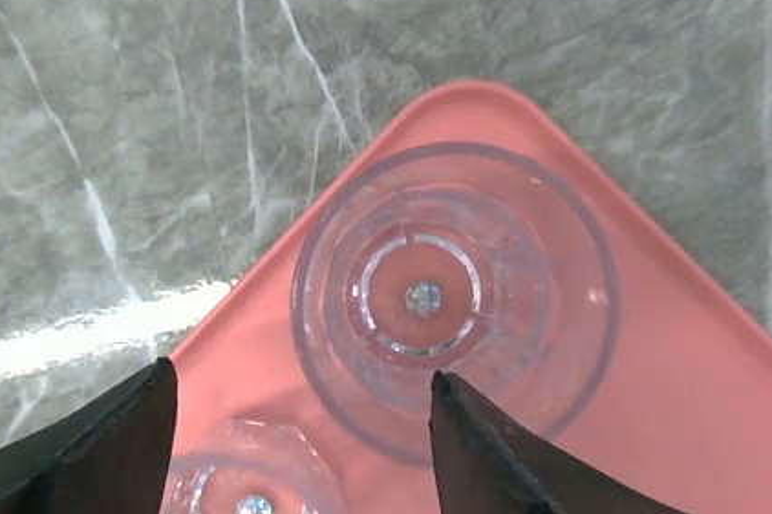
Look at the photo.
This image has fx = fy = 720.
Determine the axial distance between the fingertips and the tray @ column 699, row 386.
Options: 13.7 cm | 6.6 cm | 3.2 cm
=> 6.6 cm
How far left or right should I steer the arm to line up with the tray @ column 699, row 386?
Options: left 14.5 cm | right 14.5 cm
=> right 14.5 cm
